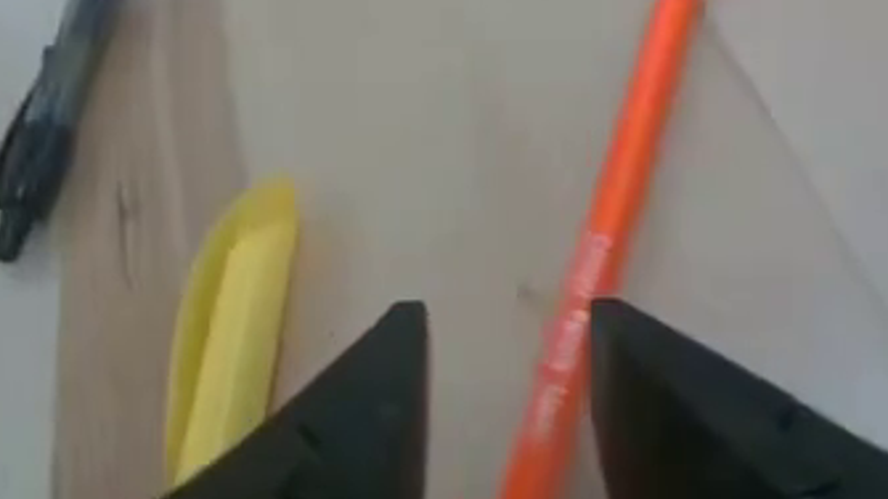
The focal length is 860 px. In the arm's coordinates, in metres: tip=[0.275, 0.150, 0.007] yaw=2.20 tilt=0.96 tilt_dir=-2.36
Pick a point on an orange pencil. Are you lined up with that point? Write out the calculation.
Orange pencil: at (536, 468)
Spot straight below the gripper: (529, 398)
Error right in the image ~ 0.000 m
Error up in the image ~ -0.010 m
Image right, in the arm's axes = (cos(yaw), sin(yaw)) = (cos(2.20), sin(2.20)) = (-0.589, 0.808)
Image up, in the arm's axes = (-sin(yaw), cos(yaw)) = (-0.808, -0.589)
Move = error right * image right + error up * image up = 0.000 * (-0.589, 0.808) + (-0.010) * (-0.808, -0.589) = (0.008, 0.006) m
Goal = tip + move = (0.275, 0.150) + (0.008, 0.006) = (0.283, 0.156) m
Length of the move = sqrt(0.008**2 + 0.006**2) = 0.010 m
Lined up (within 0.02 m)? 0.010 < 0.02, so yes
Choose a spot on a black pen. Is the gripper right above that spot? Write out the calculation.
Black pen: at (35, 152)
Spot straight below the gripper: (529, 398)
Error right in the image ~ -0.095 m
Error up in the image ~ 0.056 m
Image right, in the arm's axes = (cos(yaw), sin(yaw)) = (cos(2.20), sin(2.20)) = (-0.589, 0.808)
Image up, in the arm's axes = (-sin(yaw), cos(yaw)) = (-0.808, -0.589)
Move = error right * image right + error up * image up = -0.095 * (-0.589, 0.808) + 0.056 * (-0.808, -0.589) = (0.011, -0.110) m
Goal = tip + move = (0.275, 0.150) + (0.011, -0.110) = (0.286, 0.040) m
Length of the move = sqrt(0.011**2 + (-0.110)**2) = 0.111 m
Lined up (within 0.02 m)? 0.111 >= 0.02, so no
